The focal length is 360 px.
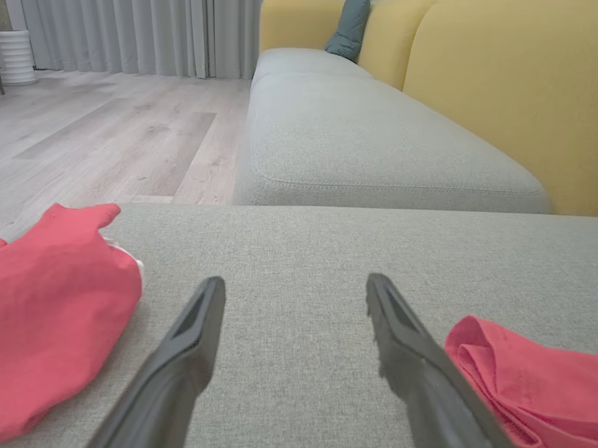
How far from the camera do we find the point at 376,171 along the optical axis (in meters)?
0.62

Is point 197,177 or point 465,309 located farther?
point 197,177

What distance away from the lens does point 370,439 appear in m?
0.18

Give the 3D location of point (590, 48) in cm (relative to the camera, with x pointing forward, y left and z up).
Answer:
(64.5, -51.6, 31.1)

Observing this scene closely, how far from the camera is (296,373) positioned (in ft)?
0.68

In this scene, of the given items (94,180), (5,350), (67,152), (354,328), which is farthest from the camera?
(67,152)

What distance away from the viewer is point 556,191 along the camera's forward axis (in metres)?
0.69

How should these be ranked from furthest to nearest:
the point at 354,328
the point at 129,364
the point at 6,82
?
the point at 6,82 > the point at 354,328 > the point at 129,364

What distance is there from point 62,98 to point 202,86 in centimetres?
108.1

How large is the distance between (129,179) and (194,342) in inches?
56.34

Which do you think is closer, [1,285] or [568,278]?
[1,285]

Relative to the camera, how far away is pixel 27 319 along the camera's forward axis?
0.19 meters

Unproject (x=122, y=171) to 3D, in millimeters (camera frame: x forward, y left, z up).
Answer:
(1412, 695, 204)

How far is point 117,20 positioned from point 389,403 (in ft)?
13.02

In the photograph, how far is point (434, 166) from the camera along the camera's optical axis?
0.64 metres

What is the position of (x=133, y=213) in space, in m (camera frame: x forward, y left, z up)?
(0.398, 0.185, 0.012)

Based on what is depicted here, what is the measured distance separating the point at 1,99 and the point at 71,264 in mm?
2914

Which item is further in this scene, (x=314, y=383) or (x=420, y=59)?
(x=420, y=59)

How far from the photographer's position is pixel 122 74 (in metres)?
3.40

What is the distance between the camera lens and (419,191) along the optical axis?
0.61 meters

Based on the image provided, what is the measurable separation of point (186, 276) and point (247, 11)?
3628 millimetres

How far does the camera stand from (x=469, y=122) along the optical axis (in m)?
1.01

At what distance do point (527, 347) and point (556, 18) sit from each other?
83.3 cm
